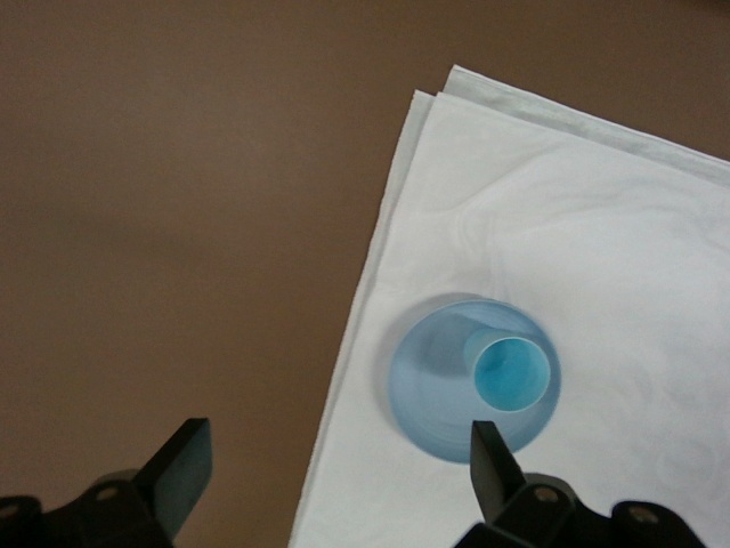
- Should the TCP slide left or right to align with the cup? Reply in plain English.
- With the gripper as reference, the cup sits to the right.
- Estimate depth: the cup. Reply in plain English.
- From where the picture was taken, the cup is about 48.2 centimeters away.
